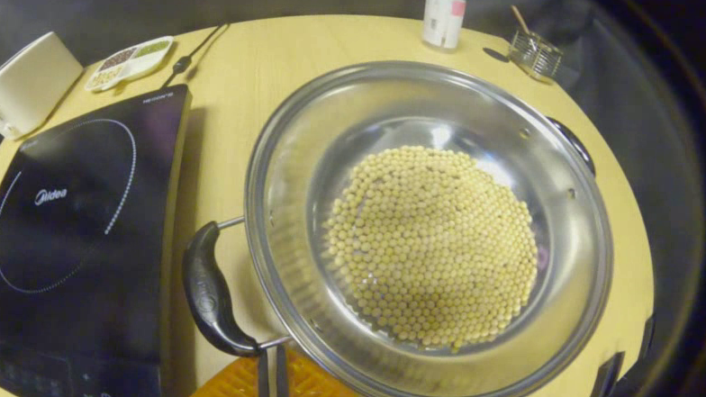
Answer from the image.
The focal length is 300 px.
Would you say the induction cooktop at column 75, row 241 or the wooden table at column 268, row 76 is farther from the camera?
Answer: the wooden table
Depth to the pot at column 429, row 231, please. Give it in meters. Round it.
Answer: roughly 0.23 meters
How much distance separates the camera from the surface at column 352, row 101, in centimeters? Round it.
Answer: roughly 23 centimeters
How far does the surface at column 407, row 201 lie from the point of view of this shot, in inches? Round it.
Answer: roughly 9 inches
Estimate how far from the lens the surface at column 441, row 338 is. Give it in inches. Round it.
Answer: roughly 7 inches
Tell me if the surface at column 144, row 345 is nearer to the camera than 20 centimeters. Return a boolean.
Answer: true
